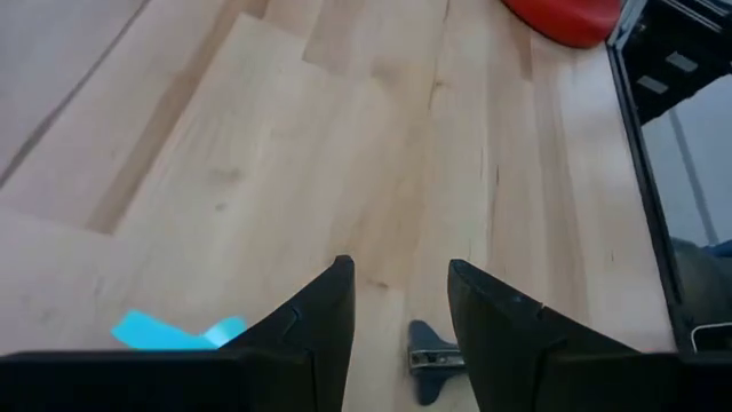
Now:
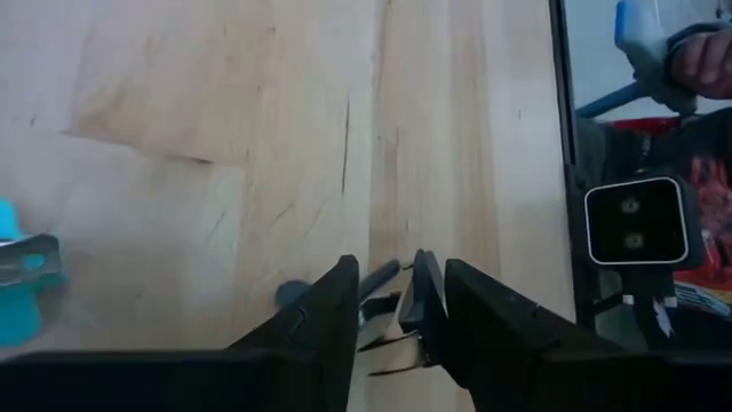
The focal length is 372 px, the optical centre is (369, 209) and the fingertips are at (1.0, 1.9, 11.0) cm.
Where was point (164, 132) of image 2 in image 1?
[368, 264]
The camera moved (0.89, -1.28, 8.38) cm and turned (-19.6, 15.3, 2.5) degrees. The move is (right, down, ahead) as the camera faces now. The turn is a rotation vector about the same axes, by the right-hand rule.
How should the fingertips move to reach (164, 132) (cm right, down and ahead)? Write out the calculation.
Same point in image 1: (368, 264)
Lens distortion: small
Without the rotation = (368, 264) rotated by (19.6, -15.3, -2.5) degrees = (264, 137)
Shift in x = 264 - 164 = 100 px
Pixels from centre = 264 - 369 = -105 px
Depth = (focal length · move right - pixels from centre · move ahead) / shift = (372 · 0.89 - (-105) · 8.38) / 100 = (331.08 - (-879.9)) / 100 = 1210.98 / 100 = 12.1 cm
Right of the camera = (x - centre x) · depth / focal length = (164 - 369) · 12.1 / 372 = -6.7 cm
Down from the camera = (y - centre y) · depth / focal length = (132 - 209) · 12.1 / 372 = -2.5 cm
Offset = (right, down, depth) - fingertips = (-6.7, -2.5, 12.1) - (1.0, 1.9, 11.0) = (-7.7, -4.4, 1.1) cm
Would closing now pinch that exact spot? no
